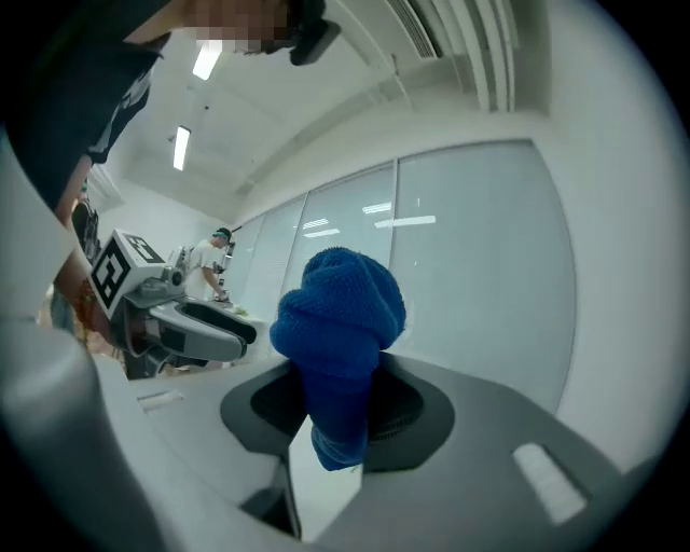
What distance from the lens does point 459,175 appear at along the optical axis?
33.26 inches

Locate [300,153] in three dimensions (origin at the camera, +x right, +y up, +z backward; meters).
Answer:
(-0.671, 1.880, -2.215)

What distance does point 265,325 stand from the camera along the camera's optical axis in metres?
1.667

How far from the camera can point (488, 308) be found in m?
0.621

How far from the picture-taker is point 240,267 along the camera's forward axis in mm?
2525

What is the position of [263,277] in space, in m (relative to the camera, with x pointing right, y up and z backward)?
(-0.998, -0.070, -1.944)

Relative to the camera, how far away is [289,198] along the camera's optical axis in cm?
198.5

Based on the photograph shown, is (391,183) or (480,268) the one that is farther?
(391,183)

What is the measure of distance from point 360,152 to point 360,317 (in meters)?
1.862

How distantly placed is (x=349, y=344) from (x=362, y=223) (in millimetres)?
1250

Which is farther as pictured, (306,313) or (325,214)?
(325,214)

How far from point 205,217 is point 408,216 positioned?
3971 mm

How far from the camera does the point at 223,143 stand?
181.3cm

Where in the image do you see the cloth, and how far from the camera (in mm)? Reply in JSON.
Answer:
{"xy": [340, 335], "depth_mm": 68}

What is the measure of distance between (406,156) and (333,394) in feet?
5.092

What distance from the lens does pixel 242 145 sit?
6.243 feet

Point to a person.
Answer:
(207, 264)

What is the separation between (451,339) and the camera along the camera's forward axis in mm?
691

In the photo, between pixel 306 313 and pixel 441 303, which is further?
pixel 441 303
